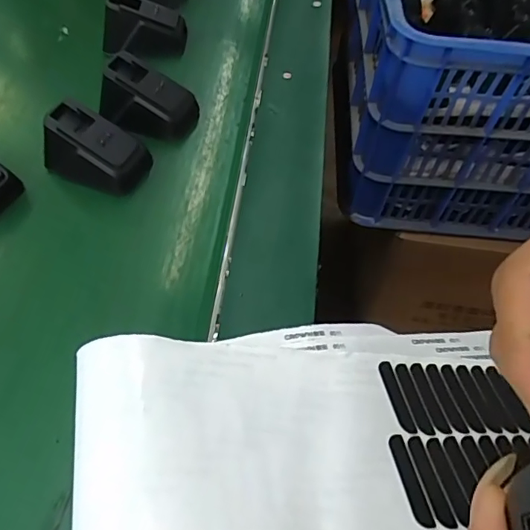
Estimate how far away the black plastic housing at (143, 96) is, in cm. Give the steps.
Opposite edges: (103, 71), (195, 126)
True size ≈ 7.8 cm
Size in pixels = √((195 − 103)² + (126 − 71)²) = 107 px
Focal length ≈ 500 px
Distance from the camera = focal length × true size ÷ size in pixels = 500 × 7.8 ÷ 107 = 36.4 cm
